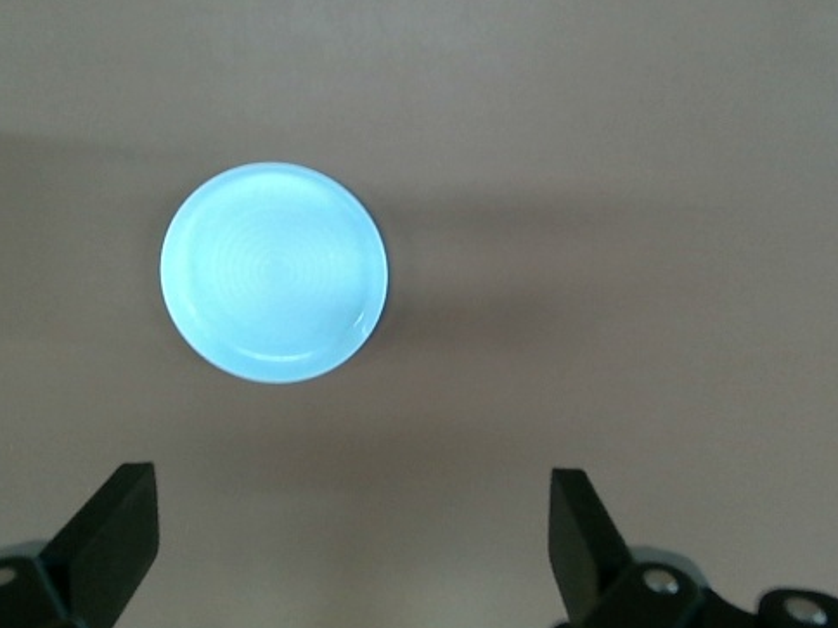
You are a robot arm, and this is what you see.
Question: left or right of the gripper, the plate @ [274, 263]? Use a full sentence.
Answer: Horizontally, the plate is offset from the gripper to the left.

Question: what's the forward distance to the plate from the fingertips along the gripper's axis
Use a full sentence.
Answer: Along the tool axis, the plate sits beyond the tool tip by 40 centimetres.

